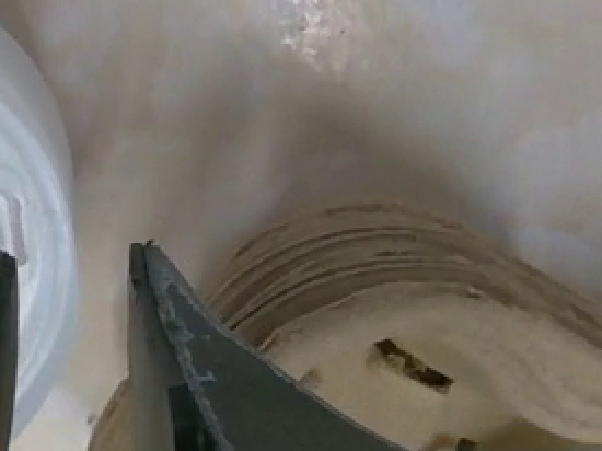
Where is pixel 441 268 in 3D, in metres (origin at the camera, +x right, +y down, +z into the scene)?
(0.022, 0.007, 0.169)

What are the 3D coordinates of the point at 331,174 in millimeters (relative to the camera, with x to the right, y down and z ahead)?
(6, -13, 234)

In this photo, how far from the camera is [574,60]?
23.5cm

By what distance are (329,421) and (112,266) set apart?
15.4 cm

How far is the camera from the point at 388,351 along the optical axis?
8.30 inches

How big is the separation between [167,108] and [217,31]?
21 mm

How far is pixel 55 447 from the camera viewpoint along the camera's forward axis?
0.251m

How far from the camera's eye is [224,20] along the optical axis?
0.213 m

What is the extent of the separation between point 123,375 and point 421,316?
0.110m

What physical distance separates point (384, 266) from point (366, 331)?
13 millimetres

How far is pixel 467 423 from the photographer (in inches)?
8.79

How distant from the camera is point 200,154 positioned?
225mm

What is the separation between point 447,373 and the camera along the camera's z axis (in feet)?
0.641

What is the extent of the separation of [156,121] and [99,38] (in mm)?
24

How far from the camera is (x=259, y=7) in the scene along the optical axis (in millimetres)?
214

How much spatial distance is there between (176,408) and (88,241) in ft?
0.471

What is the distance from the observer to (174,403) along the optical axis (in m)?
0.093

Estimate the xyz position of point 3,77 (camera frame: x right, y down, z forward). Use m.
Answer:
(-0.054, -0.027, 0.164)
